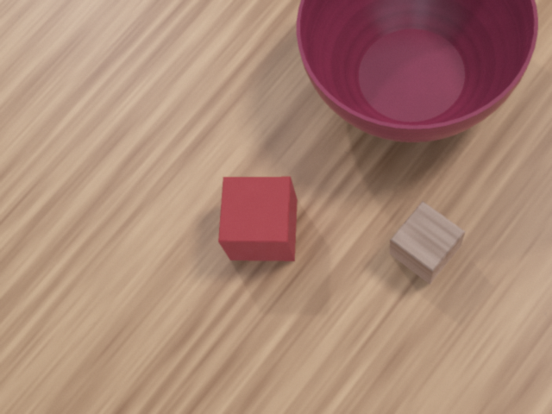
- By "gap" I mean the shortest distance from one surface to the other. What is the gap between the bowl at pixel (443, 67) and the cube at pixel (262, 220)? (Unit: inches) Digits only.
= 1.7
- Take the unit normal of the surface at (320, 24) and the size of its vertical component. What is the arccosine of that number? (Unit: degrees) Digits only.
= 65
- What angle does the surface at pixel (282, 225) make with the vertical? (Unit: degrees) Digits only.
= 89
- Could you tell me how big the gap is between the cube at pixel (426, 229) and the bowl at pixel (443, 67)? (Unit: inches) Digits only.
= 1.3
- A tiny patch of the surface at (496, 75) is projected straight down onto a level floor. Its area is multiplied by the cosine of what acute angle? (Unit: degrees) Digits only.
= 54
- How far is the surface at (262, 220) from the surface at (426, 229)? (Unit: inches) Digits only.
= 3.5
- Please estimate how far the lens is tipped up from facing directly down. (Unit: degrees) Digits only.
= 21
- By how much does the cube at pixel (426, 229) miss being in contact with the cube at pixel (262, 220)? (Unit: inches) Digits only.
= 2.2
